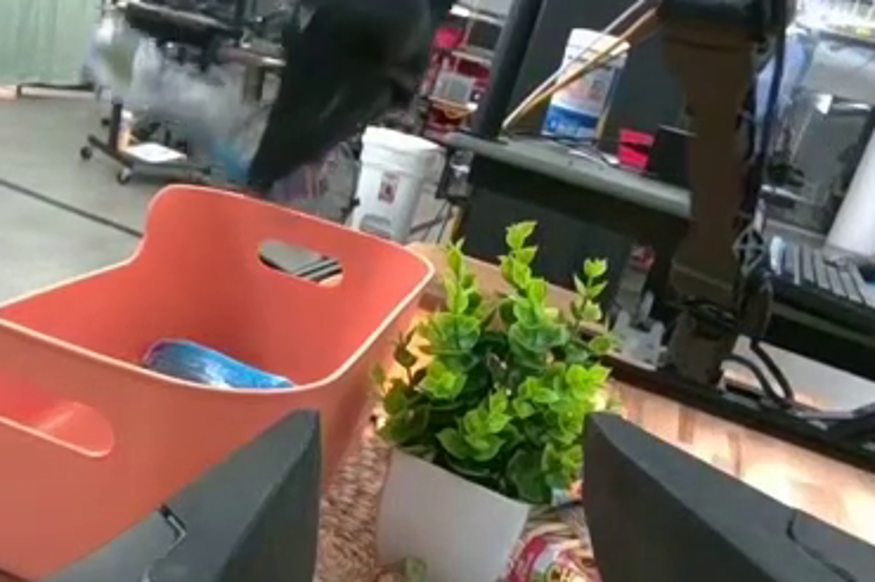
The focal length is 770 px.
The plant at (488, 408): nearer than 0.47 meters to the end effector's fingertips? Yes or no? Yes.
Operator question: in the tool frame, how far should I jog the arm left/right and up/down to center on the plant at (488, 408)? Right 3.3 centimeters and down 9.1 centimeters.
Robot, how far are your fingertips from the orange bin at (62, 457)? 22.8 centimeters.
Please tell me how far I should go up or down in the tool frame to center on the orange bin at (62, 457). Down 9.8 centimeters.
